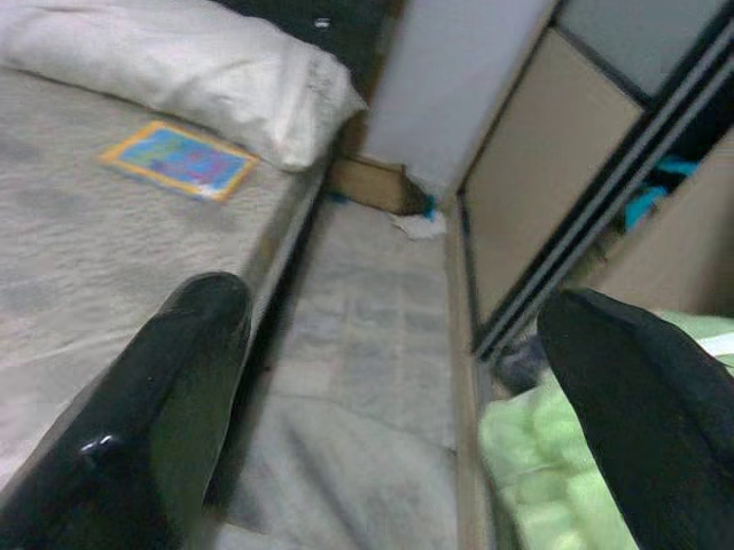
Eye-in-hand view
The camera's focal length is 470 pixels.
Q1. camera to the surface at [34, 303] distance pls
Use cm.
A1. around 49.8 cm

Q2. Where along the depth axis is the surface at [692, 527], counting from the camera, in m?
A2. around 0.063 m

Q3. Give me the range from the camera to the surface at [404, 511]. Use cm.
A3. around 93.1 cm

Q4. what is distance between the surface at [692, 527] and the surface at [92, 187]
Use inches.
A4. around 30.2 in

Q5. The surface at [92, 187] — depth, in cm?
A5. around 66.5 cm

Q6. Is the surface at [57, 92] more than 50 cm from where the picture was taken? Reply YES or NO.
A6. YES

